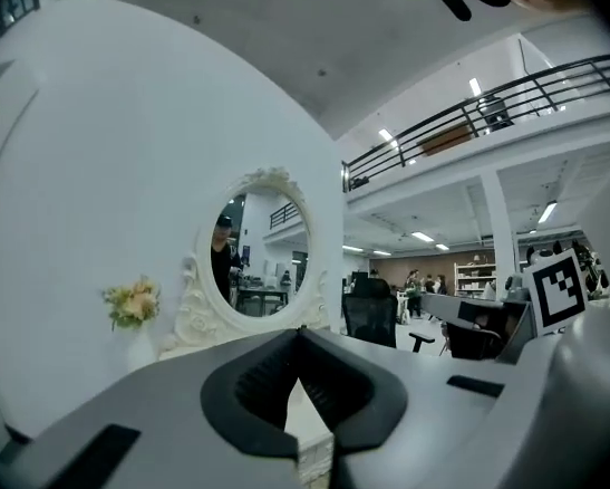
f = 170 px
Which is nearest the camera out of the surface at [317, 145] and the surface at [347, 137]?
1. the surface at [317, 145] 2. the surface at [347, 137]
Answer: 1.
The surface at [216, 168] and the surface at [349, 332]: which is further from the camera?
1. the surface at [216, 168] 2. the surface at [349, 332]
Answer: 2.
How far off is the surface at [216, 168] from the surface at [161, 142]?
1. 27 cm 2. 44 cm
Answer: 1.
For my depth test, please say which of the surface at [373, 334] and the surface at [371, 95] is the farther object.
1. the surface at [373, 334] 2. the surface at [371, 95]
Answer: 2.
What distance separates the surface at [161, 142] from the camera?
1. 198 cm 2. 78 cm 3. 49 cm 4. 125 cm
Answer: 3.
